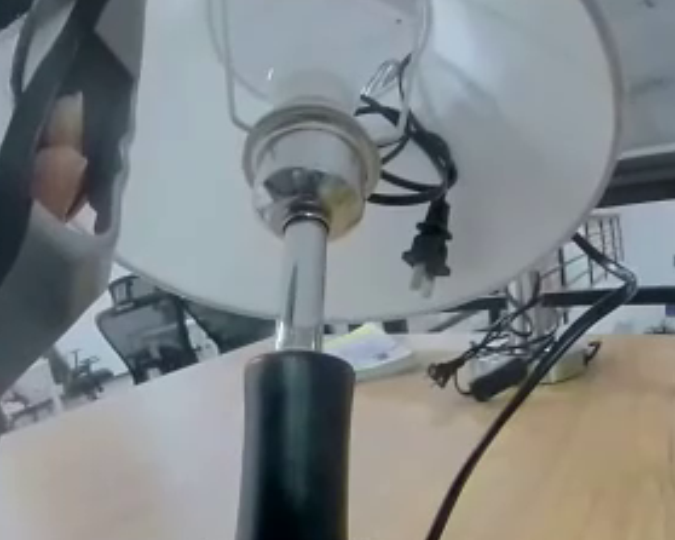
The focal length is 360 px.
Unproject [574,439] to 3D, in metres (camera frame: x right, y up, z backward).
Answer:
(0.202, -0.126, -0.261)

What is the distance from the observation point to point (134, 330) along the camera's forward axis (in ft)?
5.572

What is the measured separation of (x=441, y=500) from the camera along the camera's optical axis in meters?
0.221

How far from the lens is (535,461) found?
0.243m

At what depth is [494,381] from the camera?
0.366 m

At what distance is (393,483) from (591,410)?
0.676ft

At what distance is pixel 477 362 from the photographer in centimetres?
42.1

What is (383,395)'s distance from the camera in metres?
0.447

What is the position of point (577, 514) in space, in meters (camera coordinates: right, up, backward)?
(0.156, -0.137, -0.177)

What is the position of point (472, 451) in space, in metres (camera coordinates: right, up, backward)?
(0.115, -0.140, -0.268)

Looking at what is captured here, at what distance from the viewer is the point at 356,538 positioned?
7.70 inches

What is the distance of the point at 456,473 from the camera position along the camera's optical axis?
0.249 meters

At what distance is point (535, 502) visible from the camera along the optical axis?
19.8cm
